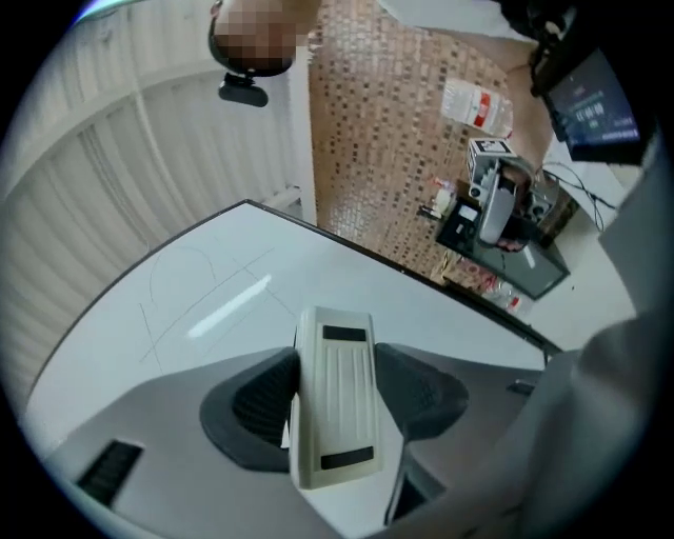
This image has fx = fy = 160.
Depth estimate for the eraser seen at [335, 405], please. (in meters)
0.076
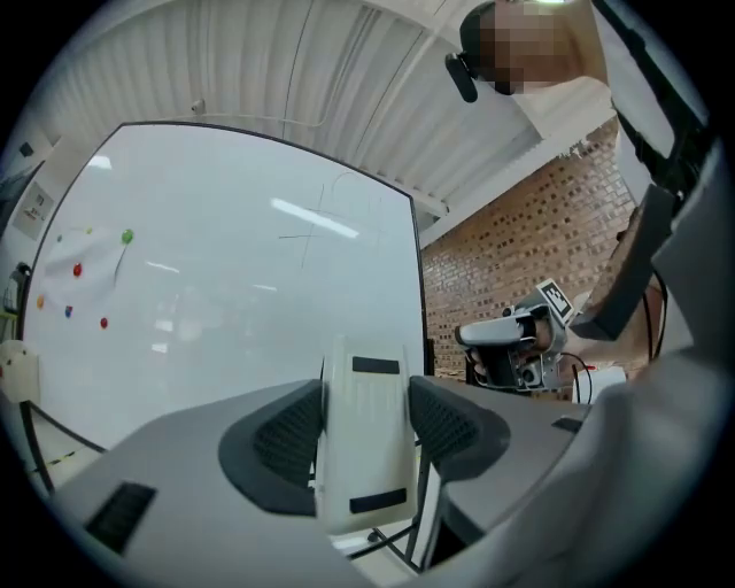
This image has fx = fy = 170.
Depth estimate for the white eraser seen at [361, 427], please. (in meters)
0.075
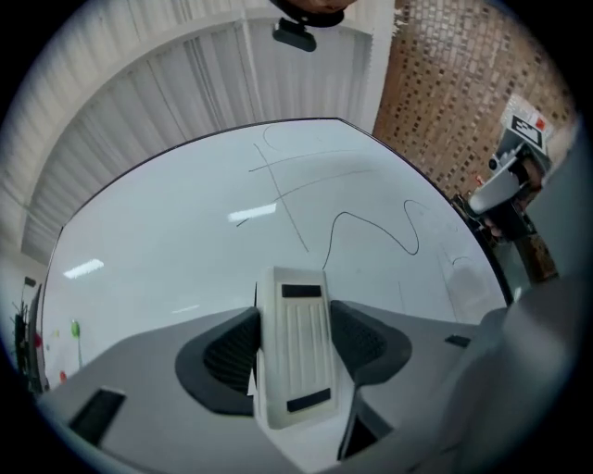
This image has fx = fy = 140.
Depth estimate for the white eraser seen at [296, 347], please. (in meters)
0.073
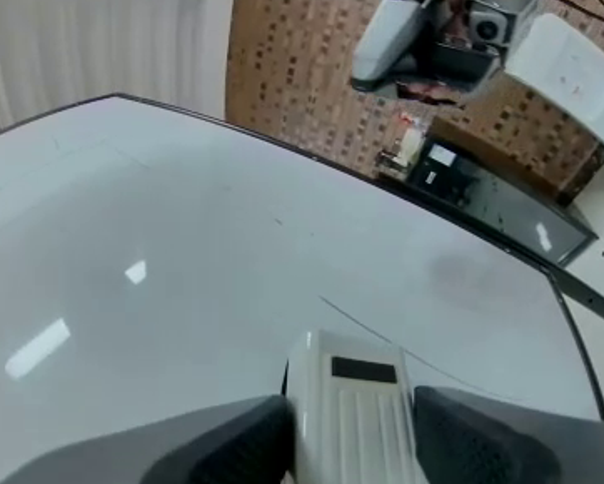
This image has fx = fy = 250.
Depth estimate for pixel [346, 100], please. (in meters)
1.473
